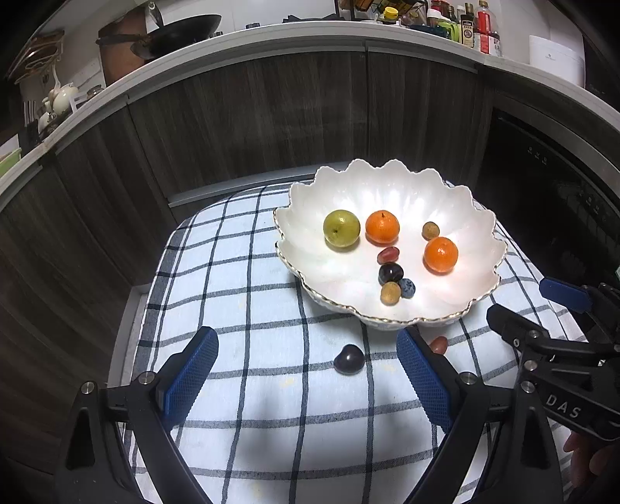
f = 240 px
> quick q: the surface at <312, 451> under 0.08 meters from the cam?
no
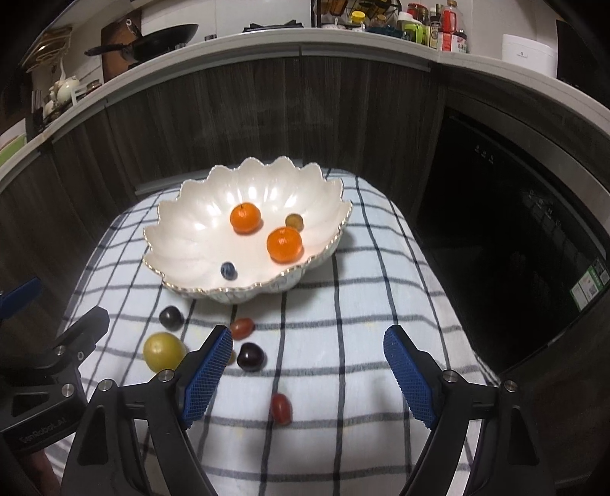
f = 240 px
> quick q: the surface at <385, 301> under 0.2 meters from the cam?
no
